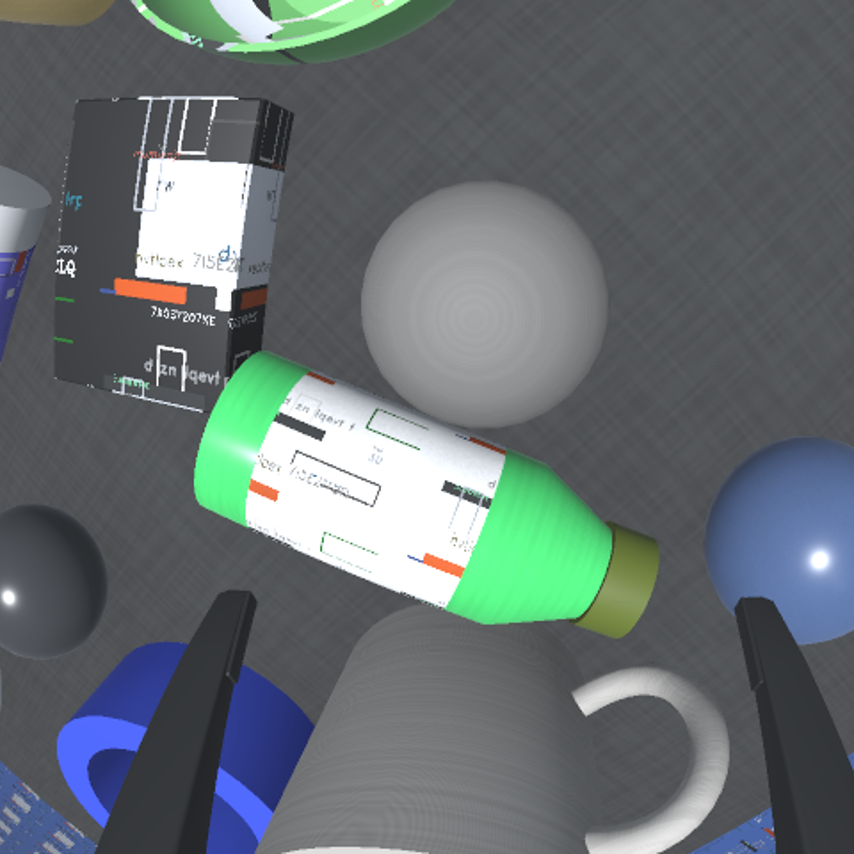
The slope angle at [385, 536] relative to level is 2 degrees.
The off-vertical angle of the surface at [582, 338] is 39 degrees.
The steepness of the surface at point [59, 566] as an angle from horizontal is 75 degrees.
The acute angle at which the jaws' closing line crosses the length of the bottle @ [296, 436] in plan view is 21 degrees.
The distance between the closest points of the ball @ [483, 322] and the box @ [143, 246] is 4cm.
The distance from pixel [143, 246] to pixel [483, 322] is 10cm.
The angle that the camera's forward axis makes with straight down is 19 degrees.
